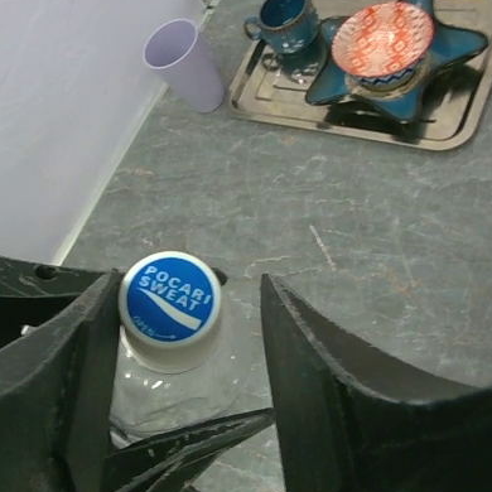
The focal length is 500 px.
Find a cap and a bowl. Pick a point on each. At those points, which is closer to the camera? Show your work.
Cap: at (170, 294), depth: about 14.1 cm
Bowl: at (381, 46), depth: about 64.3 cm
Compare the depths: 14.1 < 64.3
Closer to the camera: cap
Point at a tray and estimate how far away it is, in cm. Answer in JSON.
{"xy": [266, 92], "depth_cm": 73.6}
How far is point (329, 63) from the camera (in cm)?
65.9
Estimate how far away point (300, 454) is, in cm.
9.5
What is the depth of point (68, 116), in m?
0.793
